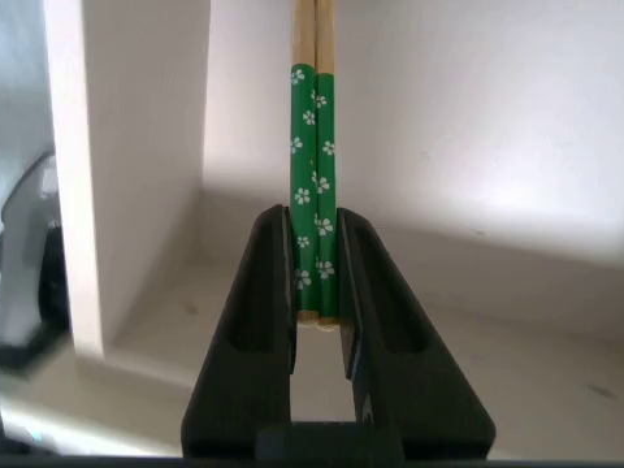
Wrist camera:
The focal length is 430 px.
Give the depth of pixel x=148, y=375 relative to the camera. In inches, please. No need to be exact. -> Looks like 8 inches.
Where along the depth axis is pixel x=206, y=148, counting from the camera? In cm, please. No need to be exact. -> Estimated at 29 centimetres.
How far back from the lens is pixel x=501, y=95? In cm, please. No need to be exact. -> 24 centimetres from the camera.
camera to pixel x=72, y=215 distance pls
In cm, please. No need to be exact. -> Its depth is about 16 centimetres.
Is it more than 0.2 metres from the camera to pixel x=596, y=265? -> Yep.
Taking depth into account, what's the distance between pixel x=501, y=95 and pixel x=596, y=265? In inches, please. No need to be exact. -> About 5 inches, straight-line.
